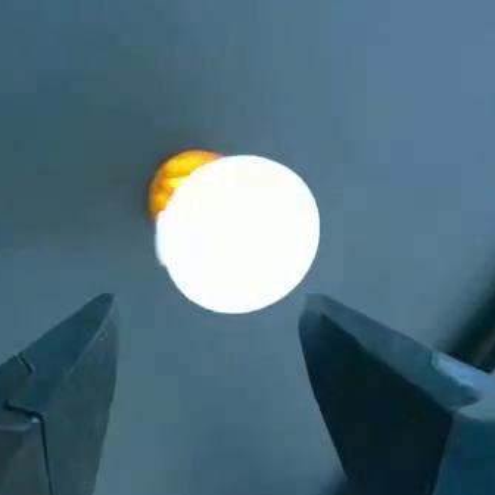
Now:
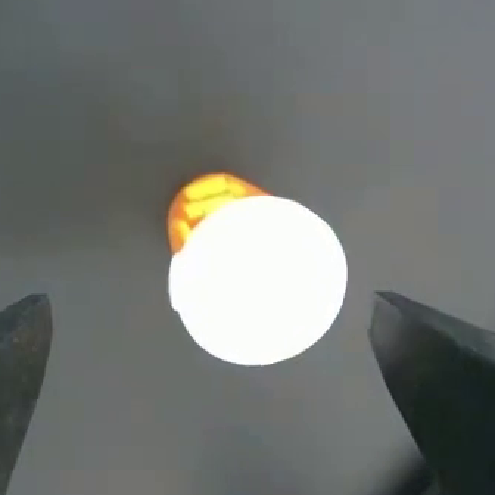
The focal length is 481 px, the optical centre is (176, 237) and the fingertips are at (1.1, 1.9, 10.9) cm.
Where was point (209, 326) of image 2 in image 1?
[197, 277]
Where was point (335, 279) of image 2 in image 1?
[306, 232]
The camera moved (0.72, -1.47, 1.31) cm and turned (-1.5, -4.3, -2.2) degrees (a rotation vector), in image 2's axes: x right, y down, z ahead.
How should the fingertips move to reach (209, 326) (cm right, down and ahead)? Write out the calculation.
In image 1: (197, 277)
Lens distortion: small
Corrected for the turn = (197, 277) rotated by (1.5, 4.3, 2.2) degrees = (232, 266)
Parallax in y = 266 - 326 = -60 px
Pixels from centre = 266 - 237 = 29 px
Depth = (focal length * move down - pixels from centre * move ahead) / parallax = (481 * (-1.47) - 29 * 1.31) / (-60) = (-707.07 - 37.99) / (-60) = -745.06 / (-60) = 12.4 cm
Right of the camera = (x - centre x) * depth / focal length = (209 - 176) * 12.4 / 481 = 0.9 cm
Down from the camera = (y - centre y) * depth / focal length = (326 - 237) * 12.4 / 481 = 2.3 cm
From the fingertips = (right, down, depth) - fingertips = (0.9, 2.3, 12.4) - (1.1, 1.9, 10.9) = (-0.2, 0.4, 1.5) cm
Between the fingers? maybe
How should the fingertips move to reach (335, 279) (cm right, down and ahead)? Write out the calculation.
In image 1: (306, 232)
Lens distortion: small
Corrected for the turn = (306, 232) rotated by (1.5, 4.3, 2.2) degrees = (346, 225)
Parallax in y = 225 - 279 = -54 px
Pixels from centre = 225 - 237 = -12 px
Depth = (focal length * move down - pixels from centre * move ahead) / parallax = (481 * (-1.47) - (-12) * 1.31) / (-54) = (-707.07 - (-15.72)) / (-54) = -691.35 / (-54) = 12.8 cm
Right of the camera = (x - centre x) * depth / focal length = (335 - 176) * 12.8 / 481 = 4.2 cm
Down from the camera = (y - centre y) * depth / focal length = (279 - 237) * 12.8 / 481 = 1.1 cm
From the fingertips = (right, down, depth) - fingertips = (4.2, 1.1, 12.8) - (1.1, 1.9, 10.9) = (3.1, -0.8, 1.9) cm
Between the fingers? no
